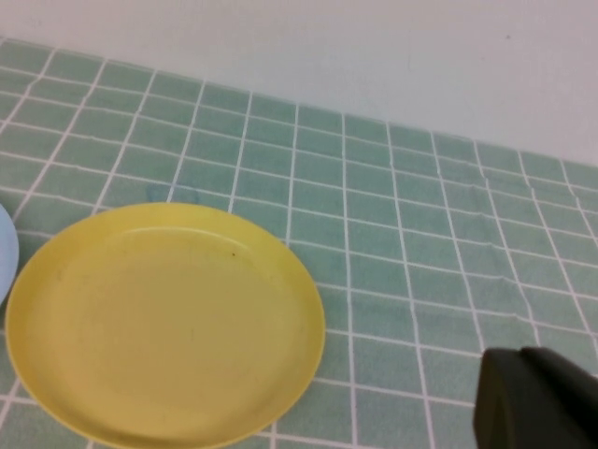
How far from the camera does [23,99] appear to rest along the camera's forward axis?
0.50m

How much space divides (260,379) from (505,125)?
40.9 centimetres

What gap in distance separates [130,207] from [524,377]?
34.9 cm

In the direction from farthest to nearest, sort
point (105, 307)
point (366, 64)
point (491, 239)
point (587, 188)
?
point (587, 188)
point (366, 64)
point (491, 239)
point (105, 307)

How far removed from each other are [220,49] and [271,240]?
0.24 meters

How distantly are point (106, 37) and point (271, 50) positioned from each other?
161mm

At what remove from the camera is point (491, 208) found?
54.0 cm

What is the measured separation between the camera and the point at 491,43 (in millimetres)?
538

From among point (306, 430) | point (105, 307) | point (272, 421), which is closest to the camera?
point (272, 421)

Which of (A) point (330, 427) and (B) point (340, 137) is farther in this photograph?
(B) point (340, 137)

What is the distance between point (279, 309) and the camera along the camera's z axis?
0.39 metres

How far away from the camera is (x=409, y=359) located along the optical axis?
0.39 metres

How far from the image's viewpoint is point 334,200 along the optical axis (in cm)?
49.7

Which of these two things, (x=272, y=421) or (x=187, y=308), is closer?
(x=272, y=421)

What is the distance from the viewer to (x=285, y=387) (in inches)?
13.35

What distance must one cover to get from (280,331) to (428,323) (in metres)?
0.11

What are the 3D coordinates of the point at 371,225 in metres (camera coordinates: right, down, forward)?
(0.068, -0.006, 0.483)

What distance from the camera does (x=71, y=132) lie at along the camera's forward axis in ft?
1.59

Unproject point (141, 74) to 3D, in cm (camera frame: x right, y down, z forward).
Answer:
(-15.1, -15.9, 57.1)

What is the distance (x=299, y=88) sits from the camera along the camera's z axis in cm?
58.3

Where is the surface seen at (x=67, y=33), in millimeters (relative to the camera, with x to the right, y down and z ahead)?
(-218, -195, 555)

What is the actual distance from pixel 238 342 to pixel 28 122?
0.913 feet
